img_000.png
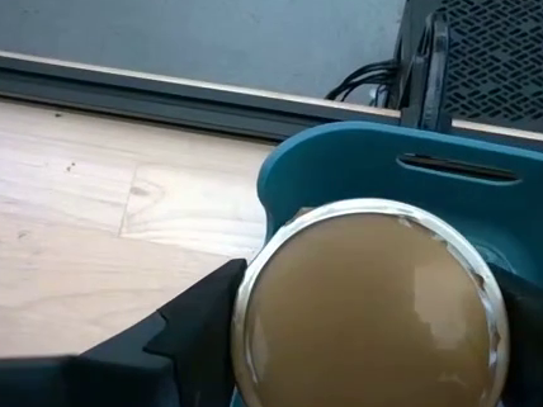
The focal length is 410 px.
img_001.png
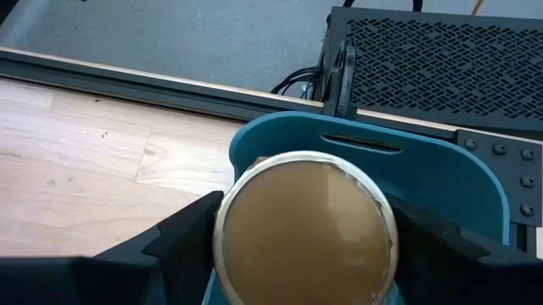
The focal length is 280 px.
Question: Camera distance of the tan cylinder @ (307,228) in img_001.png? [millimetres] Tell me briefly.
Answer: It's 82 mm away.

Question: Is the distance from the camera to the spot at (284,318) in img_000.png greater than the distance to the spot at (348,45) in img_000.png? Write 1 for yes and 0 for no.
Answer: 0

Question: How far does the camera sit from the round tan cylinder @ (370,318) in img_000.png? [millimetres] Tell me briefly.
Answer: Close to 81 mm.

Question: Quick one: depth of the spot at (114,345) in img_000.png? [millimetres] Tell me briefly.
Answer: Estimated at 67 mm.

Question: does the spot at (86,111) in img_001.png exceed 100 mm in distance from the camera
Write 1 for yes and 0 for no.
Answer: 1

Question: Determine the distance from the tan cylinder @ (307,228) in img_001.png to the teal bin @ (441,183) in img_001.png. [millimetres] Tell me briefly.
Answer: It comes to 126 mm.

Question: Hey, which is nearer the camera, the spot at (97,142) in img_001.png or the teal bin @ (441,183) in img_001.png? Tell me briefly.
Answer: The teal bin @ (441,183) in img_001.png is closest.

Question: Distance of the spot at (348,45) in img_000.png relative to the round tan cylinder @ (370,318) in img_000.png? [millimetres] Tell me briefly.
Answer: I'd say 1143 mm.

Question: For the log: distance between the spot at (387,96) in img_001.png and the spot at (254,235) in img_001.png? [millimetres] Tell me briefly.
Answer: Around 505 mm, point to point.

